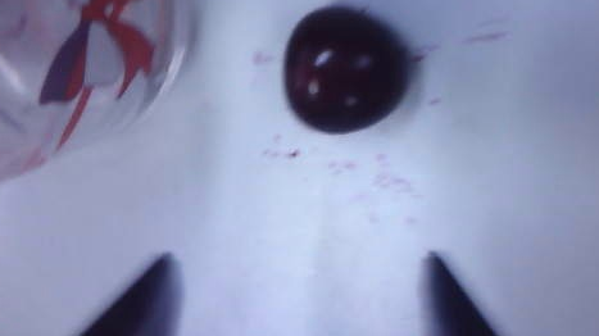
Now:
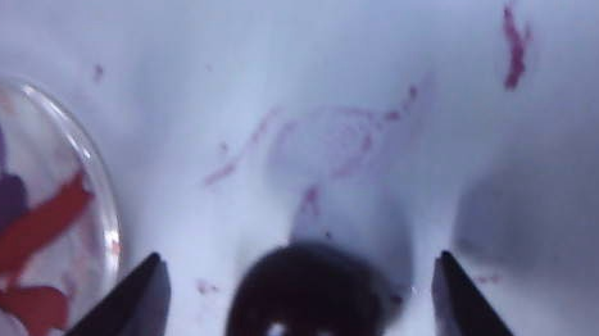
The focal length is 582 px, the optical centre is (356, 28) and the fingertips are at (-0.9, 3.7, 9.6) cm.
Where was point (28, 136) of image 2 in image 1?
out of view
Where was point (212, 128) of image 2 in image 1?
out of view
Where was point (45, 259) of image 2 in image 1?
[137, 10]
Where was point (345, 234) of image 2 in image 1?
[378, 8]
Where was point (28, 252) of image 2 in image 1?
out of view
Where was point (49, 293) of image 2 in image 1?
[139, 37]
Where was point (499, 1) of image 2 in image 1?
out of view
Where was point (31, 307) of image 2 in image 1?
[128, 40]
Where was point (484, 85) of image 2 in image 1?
out of view
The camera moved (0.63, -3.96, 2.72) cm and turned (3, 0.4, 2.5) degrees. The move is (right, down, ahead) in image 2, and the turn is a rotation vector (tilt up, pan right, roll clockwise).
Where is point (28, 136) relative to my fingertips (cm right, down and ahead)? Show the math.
Match in image 1: out of view, so can't triangulate
Estimated depth ~ 12.3 cm
Right of the camera = (x - centre x) * depth / focal length = (28 - 356) * 12.3 / 582 = -6.9 cm
Down from the camera = (y - centre y) * depth / focal length = (136 - 28) * 12.3 / 582 = 2.3 cm
Offset = (right, down, depth) - fingertips = (-6.9, 2.3, 12.3) - (-0.9, 3.7, 9.6) = (-6.0, -1.4, 2.7) cm
Between the fingers? no
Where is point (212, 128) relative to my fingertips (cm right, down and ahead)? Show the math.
Match in image 1: out of view, so can't triangulate
Estimated depth ~ 12.5 cm
Right of the camera = (x - centre x) * depth / focal length = (212 - 356) * 12.5 / 582 = -3.1 cm
Down from the camera = (y - centre y) * depth / focal length = (128 - 28) * 12.5 / 582 = 2.1 cm
Offset = (right, down, depth) - fingertips = (-3.1, 2.1, 12.5) - (-0.9, 3.7, 9.6) = (-2.2, -1.6, 2.9) cm
Between the fingers? no
